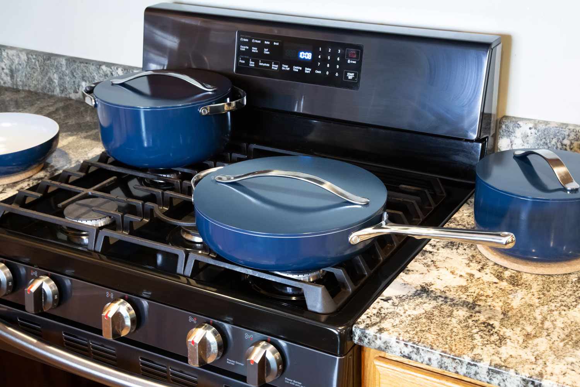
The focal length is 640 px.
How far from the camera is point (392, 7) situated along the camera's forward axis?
1321mm

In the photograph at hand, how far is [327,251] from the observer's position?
2.88 feet

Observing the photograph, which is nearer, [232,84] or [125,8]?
[232,84]

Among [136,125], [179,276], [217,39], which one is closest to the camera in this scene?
[179,276]

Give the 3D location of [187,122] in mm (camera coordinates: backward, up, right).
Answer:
(-1198, 131, -191)

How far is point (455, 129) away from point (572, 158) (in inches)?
9.3

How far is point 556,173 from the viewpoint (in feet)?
3.13

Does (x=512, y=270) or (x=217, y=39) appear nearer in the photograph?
(x=512, y=270)

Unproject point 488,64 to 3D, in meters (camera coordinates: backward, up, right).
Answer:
(-1.17, 0.23, 0.36)

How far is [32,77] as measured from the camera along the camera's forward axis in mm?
1834

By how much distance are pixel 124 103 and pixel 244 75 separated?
308mm

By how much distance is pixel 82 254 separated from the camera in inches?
40.7

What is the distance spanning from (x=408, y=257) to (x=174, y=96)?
1.77 feet

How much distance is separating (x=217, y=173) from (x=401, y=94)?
416 mm

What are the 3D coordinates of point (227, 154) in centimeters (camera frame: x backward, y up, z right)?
(-134, 8, -13)

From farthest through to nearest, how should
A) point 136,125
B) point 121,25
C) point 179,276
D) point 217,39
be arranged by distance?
point 121,25
point 217,39
point 136,125
point 179,276

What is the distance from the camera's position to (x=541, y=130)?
123 cm

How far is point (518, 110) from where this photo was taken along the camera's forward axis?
127cm

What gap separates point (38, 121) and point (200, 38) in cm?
42

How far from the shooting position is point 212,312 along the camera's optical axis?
93 centimetres

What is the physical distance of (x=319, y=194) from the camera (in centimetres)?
98

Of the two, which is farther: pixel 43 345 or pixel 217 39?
pixel 217 39

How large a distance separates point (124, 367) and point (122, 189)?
1.18 ft
